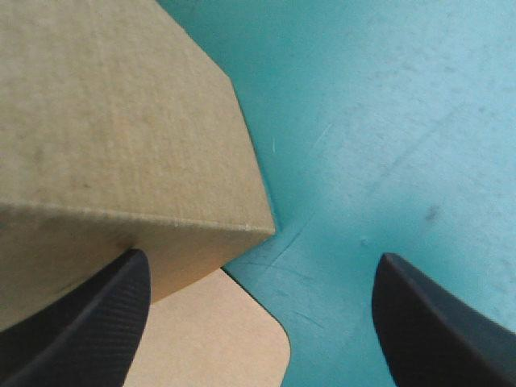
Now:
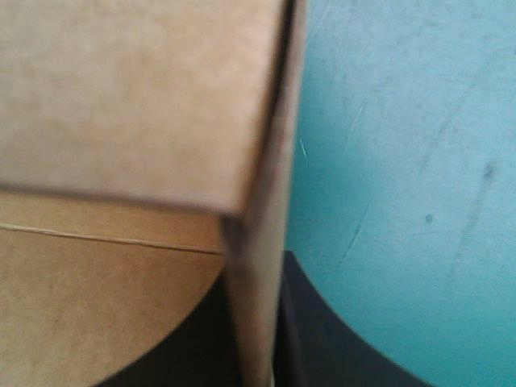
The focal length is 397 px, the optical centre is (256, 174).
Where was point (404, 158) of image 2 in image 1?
[356, 179]
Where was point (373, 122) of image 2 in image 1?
[338, 139]
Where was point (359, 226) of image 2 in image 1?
[300, 230]
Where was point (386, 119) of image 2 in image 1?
[349, 140]
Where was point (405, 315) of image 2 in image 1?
[319, 329]
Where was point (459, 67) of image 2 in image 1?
[424, 110]
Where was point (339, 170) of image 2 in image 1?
[298, 174]
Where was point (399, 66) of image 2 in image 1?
[372, 97]
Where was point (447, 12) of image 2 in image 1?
[426, 60]
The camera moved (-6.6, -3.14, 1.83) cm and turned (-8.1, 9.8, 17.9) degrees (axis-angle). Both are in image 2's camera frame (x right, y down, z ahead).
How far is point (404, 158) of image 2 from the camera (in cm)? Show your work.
In image 1: (356, 179)
Lens distortion: small
With the camera's turn undone = (356, 179) rotated by (8.1, -9.8, -17.9) degrees = (276, 104)
Parallax in x = 276 - 404 = -128 px
Pixels from centre = 276 - 256 = 20 px
Depth = (focal length * move right - pixels from centre * move ahead) / parallax = (397 * (-6.6) - 20 * 1.83) / (-128) = (-2620.2 - 36.6) / (-128) = -2656.8 / (-128) = 20.8 cm
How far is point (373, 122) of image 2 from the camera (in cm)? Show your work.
In image 1: (338, 139)
Lens distortion: small
With the camera's turn undone = (338, 139) rotated by (8.1, -9.8, -17.9) degrees = (248, 70)
Parallax in x = 248 - 373 = -125 px
Pixels from centre = 248 - 256 = -8 px
Depth = (focal length * move right - pixels from centre * move ahead) / parallax = (397 * (-6.6) - (-8) * 1.83) / (-125) = (-2620.2 - (-14.64)) / (-125) = -2605.56 / (-125) = 20.8 cm
